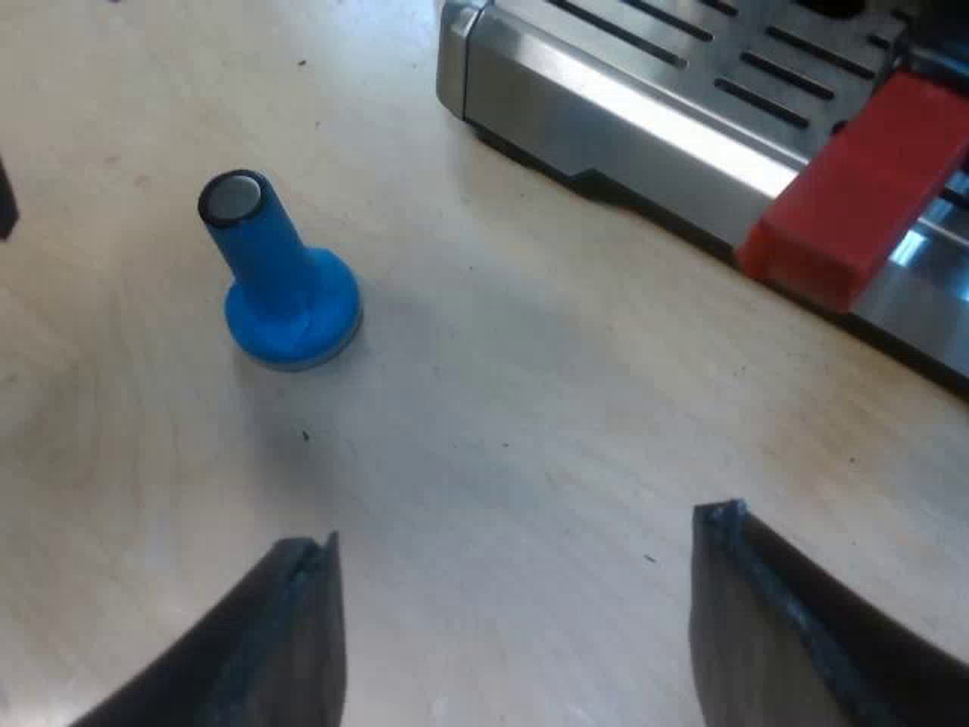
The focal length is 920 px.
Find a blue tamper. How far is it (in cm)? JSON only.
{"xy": [282, 288], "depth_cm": 32.7}
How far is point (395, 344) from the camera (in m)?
0.352
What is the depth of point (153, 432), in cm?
34.5
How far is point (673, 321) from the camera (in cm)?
34.4
